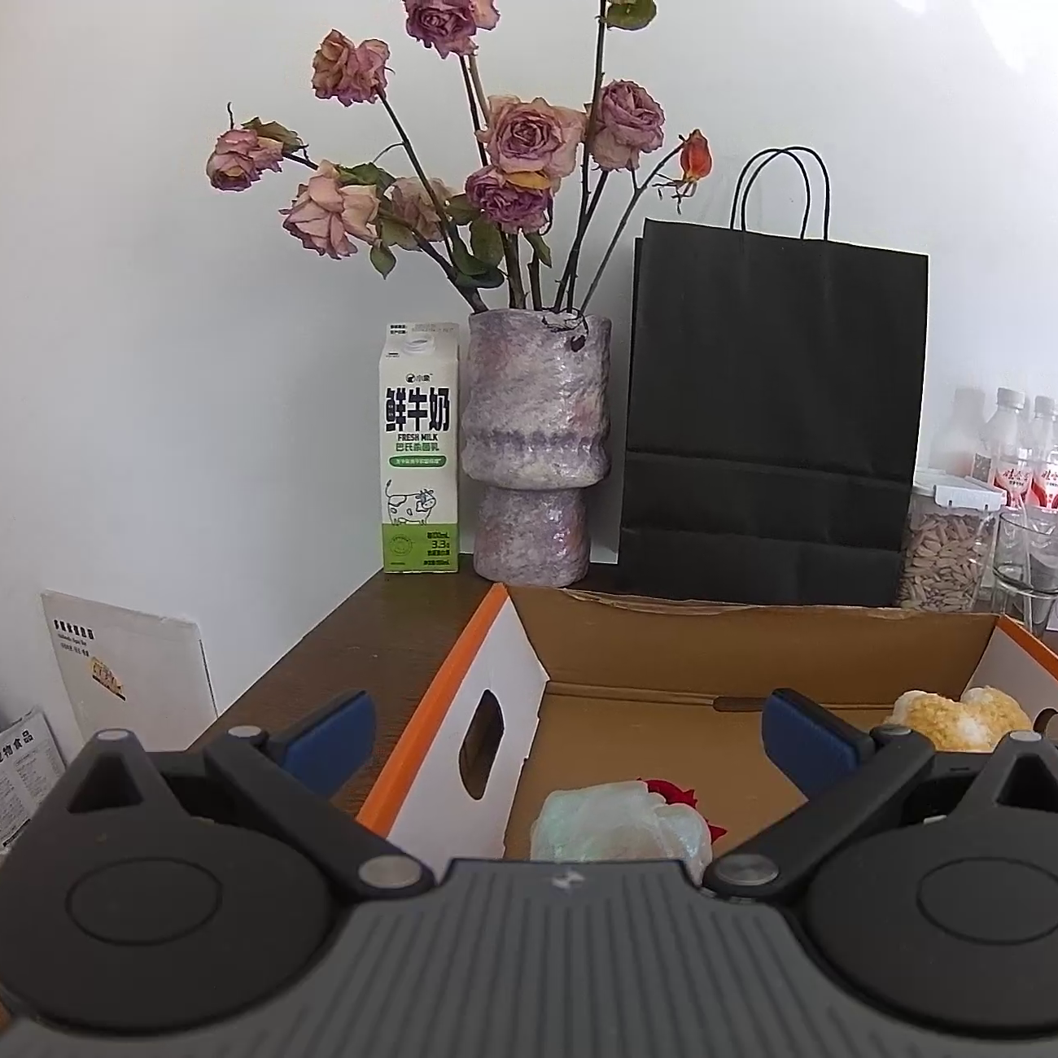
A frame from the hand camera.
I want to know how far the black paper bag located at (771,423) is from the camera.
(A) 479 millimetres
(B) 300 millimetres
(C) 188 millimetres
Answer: A
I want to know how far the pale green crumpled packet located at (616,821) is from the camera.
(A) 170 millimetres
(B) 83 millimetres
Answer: A
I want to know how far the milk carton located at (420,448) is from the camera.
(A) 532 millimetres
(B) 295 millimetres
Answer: A
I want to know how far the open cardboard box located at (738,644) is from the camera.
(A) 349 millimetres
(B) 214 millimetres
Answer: A
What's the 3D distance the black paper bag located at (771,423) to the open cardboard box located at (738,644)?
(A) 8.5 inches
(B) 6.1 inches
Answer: A
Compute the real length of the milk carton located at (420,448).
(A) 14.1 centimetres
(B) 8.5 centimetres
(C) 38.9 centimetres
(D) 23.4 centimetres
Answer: D
